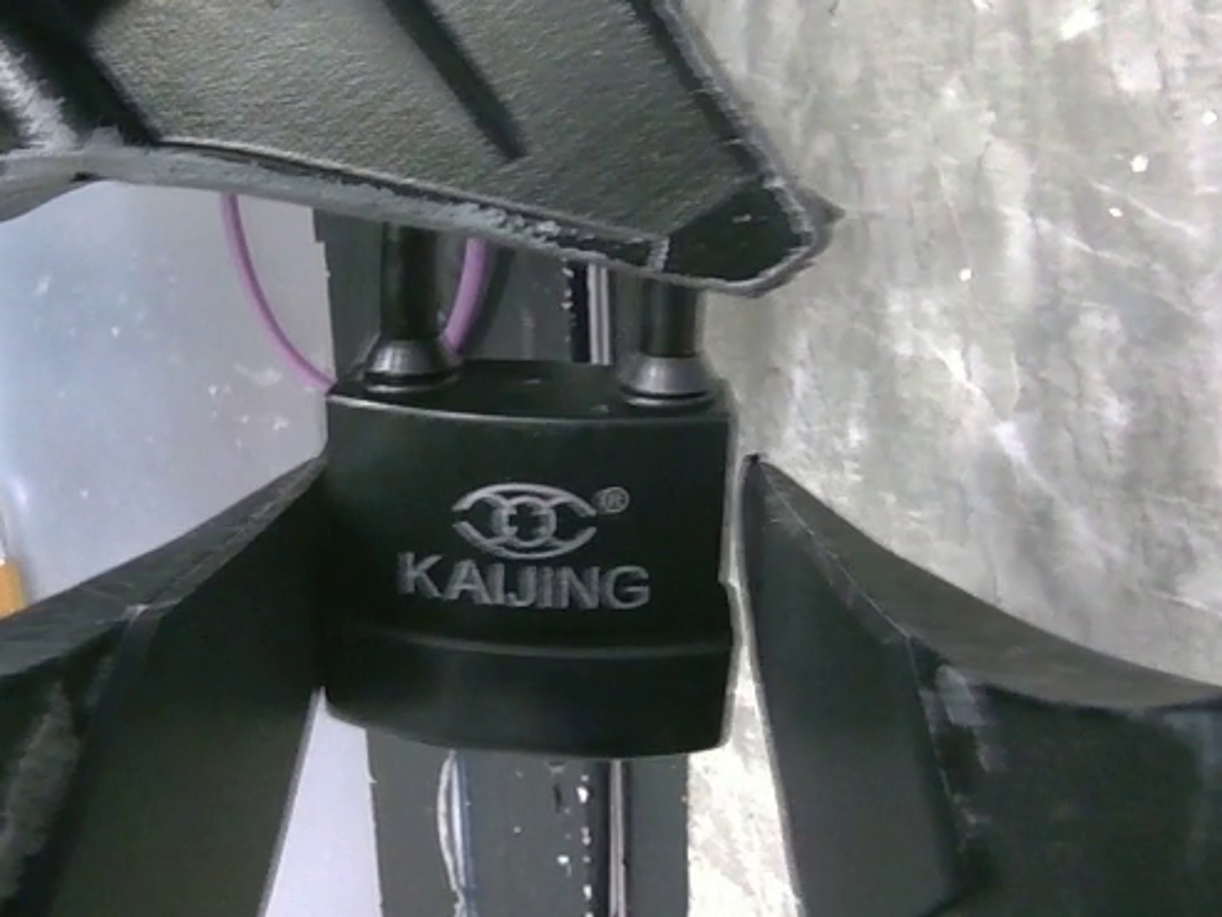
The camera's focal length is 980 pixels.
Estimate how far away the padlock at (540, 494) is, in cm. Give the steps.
Real size ≈ 5.0 cm
Endpoints: (326, 494), (724, 494)
Size in pixels = 724 − 326 = 398 px
Distance = focal length × real size ÷ size in pixels = 980 × 5.0 ÷ 398 = 12.3 cm
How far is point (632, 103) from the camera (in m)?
0.108
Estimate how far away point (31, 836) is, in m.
0.066
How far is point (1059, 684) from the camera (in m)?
0.066
